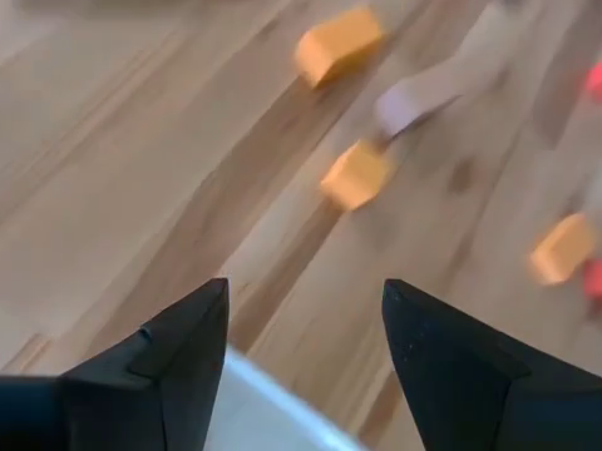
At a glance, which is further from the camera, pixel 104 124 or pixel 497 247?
pixel 497 247

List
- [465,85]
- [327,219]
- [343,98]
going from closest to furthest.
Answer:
1. [327,219]
2. [343,98]
3. [465,85]

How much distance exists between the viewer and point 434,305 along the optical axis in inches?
3.56

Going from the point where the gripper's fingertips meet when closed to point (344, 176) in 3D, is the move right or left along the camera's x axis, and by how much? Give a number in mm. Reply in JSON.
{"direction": "right", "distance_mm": 25}

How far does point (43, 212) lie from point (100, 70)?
0.098 meters

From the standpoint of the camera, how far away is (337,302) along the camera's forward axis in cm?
27.5

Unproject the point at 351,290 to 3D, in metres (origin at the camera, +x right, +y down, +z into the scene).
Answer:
(0.034, 0.044, 0.281)

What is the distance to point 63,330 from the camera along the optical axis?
210mm

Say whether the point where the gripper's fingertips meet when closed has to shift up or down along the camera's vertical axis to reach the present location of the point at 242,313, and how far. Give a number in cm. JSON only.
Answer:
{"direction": "down", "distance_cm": 3.4}

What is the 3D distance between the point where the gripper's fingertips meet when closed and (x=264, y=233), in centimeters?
16.0

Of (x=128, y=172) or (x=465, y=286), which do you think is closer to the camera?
(x=128, y=172)

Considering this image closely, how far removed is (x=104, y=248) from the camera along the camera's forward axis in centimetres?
22.7

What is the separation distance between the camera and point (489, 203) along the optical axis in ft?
1.137

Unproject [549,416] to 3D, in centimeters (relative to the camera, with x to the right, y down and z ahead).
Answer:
(3.3, 2.5, 5.5)

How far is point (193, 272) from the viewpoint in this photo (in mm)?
244

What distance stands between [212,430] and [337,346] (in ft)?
0.304

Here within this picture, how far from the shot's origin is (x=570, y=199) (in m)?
0.384

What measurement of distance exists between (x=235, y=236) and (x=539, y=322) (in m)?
0.256

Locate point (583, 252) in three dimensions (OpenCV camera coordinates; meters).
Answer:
(0.235, 0.023, 0.352)

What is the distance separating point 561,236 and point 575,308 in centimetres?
6.3

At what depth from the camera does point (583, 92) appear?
17.00 inches

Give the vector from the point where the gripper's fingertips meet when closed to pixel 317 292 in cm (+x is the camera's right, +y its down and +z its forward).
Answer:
(0.8, 2.4, 16.1)

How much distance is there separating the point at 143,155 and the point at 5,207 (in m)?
0.081

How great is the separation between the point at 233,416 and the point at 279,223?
4.79 inches

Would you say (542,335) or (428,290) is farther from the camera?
(542,335)

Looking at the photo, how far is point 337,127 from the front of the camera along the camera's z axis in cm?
30.9

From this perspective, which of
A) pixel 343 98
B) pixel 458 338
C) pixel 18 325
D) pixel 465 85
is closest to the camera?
pixel 458 338
